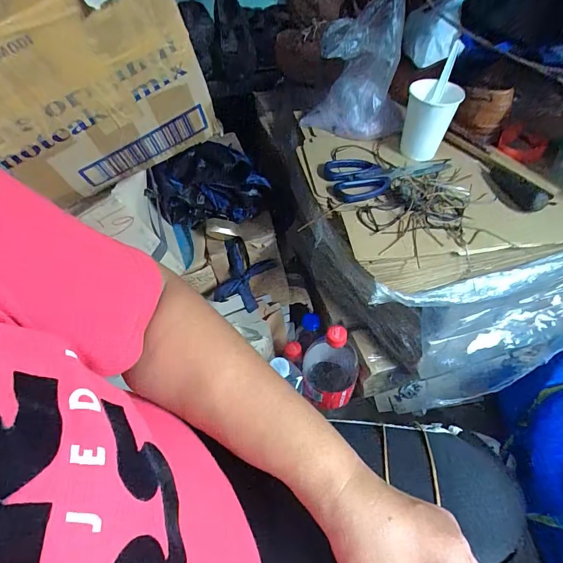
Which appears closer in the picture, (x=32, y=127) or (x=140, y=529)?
(x=140, y=529)

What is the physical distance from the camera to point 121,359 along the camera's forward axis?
0.244m

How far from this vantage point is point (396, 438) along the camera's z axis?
13.78 inches

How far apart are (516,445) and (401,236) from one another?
43.4 centimetres

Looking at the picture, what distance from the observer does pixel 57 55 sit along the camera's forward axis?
0.333 meters

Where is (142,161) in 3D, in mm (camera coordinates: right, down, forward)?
(-171, -148, 472)

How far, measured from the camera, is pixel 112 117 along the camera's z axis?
401 millimetres

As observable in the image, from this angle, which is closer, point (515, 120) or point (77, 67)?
point (77, 67)

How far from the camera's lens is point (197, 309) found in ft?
0.948

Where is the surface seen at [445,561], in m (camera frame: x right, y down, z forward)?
(0.094, 0.160, 0.212)

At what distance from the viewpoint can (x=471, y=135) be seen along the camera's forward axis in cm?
56.2

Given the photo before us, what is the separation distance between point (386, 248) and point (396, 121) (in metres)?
0.248

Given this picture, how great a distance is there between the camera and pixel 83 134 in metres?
0.399

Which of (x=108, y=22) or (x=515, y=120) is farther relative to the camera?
(x=515, y=120)

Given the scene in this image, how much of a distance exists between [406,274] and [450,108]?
0.230 m

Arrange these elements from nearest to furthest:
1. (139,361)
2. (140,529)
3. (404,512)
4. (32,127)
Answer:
(140,529)
(404,512)
(139,361)
(32,127)

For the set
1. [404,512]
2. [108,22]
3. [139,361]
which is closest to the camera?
[404,512]

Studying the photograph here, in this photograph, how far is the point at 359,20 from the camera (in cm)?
49.3

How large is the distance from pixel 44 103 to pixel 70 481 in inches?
13.95

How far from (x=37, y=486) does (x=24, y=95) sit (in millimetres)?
351

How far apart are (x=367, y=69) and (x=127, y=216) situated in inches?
15.48

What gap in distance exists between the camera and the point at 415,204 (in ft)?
1.550

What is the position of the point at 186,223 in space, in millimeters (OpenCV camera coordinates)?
(-151, -92, 607)
